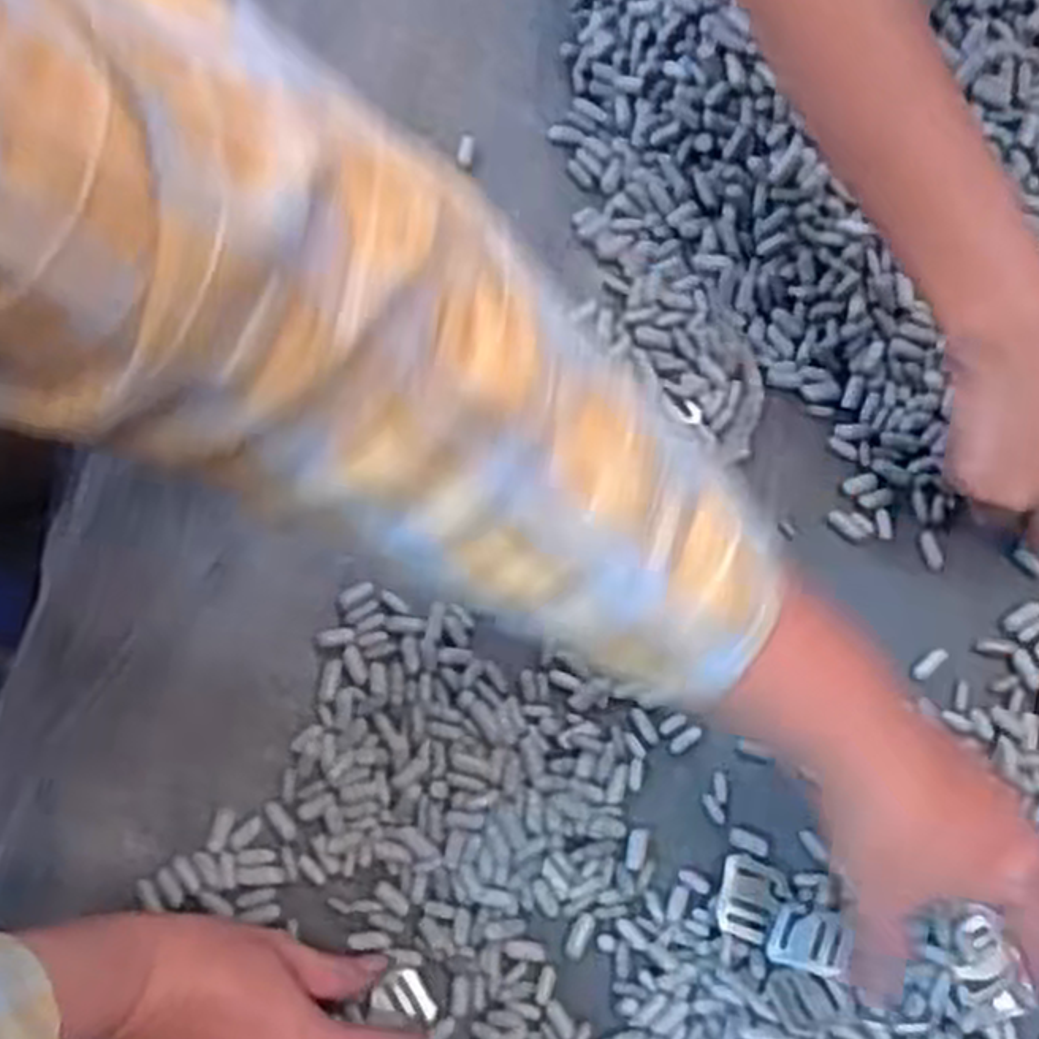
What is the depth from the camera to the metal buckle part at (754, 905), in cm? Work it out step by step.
Edges: (759, 862), (731, 938)
Real size parallel to the image plane: about 3.7 cm
Size in the image = sqrt((759 - 731)^2 + (938 - 862)^2) = 81 px
Focal length: about 1270 px
Distance = focal length * real size / size in the image = 1270 * 3.7 / 81 = 58.0 cm
